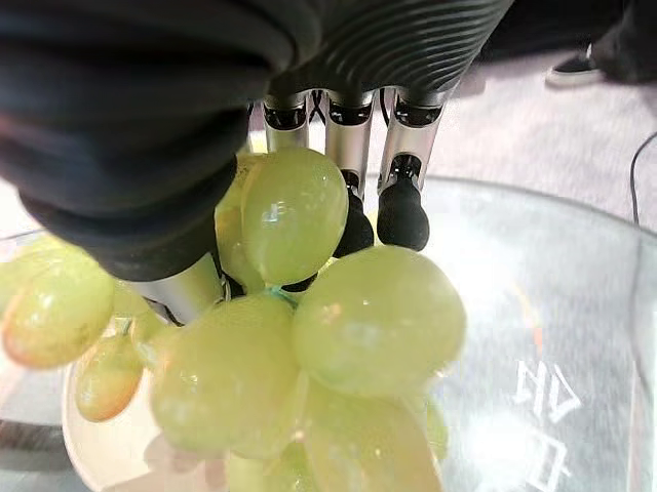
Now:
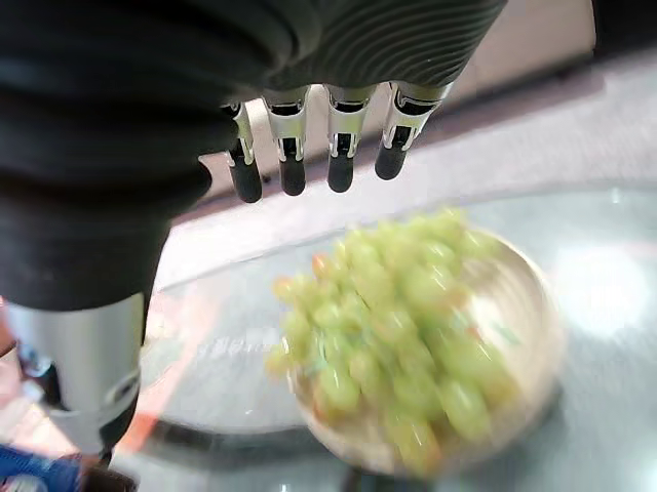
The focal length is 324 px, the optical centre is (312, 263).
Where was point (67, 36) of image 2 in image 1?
on the gripper
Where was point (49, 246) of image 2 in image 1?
on the gripper
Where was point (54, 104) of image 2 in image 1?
on the gripper
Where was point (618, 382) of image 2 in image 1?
[448, 381]
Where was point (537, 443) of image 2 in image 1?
hidden
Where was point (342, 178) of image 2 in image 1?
moved
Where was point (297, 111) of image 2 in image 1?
on the gripper
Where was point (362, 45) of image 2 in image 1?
on the gripper
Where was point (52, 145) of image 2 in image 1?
on the gripper
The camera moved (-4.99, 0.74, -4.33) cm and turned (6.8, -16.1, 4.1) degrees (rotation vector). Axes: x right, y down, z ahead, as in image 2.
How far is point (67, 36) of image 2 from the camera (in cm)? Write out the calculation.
Same point in image 1: it moves with the camera, so can't triangulate
Depth ≈ 3.8 cm
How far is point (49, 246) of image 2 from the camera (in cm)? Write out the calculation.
Same point in image 1: it moves with the camera, so can't triangulate
Depth ≈ 5.6 cm
